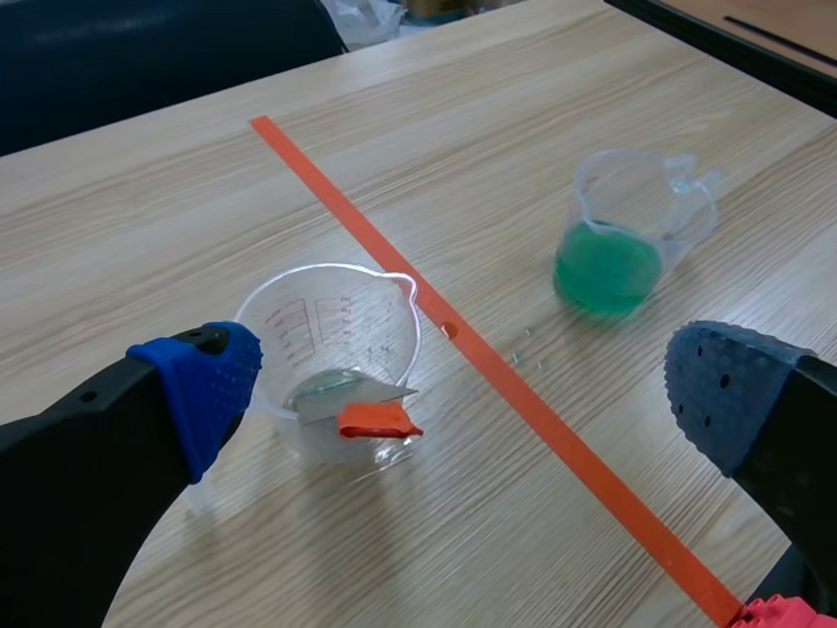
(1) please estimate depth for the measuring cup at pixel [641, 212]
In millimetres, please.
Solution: ~382 millimetres.
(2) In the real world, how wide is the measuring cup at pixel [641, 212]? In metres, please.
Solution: ~0.082 metres.
